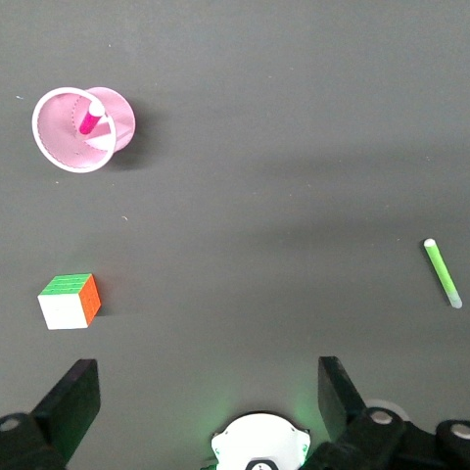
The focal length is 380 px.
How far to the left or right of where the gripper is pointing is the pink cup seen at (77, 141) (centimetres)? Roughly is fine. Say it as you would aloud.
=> eighteen centimetres left
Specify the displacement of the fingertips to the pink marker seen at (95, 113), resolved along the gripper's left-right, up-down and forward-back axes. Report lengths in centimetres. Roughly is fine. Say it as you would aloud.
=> thirteen centimetres left, seventeen centimetres up, twenty-four centimetres forward
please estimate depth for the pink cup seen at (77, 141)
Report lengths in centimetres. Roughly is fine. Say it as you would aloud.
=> forty-seven centimetres
